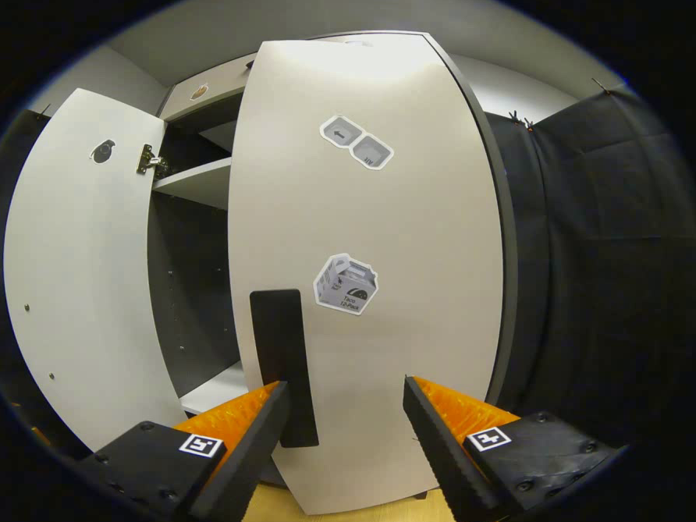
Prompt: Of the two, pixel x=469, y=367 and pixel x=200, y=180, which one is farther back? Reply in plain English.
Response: It would be pixel x=200, y=180.

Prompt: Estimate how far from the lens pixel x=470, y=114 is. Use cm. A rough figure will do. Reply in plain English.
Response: 22cm from the camera.

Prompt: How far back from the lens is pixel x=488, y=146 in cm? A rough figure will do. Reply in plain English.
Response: Close to 22cm.

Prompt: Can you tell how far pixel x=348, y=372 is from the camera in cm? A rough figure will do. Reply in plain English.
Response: About 22cm from the camera.

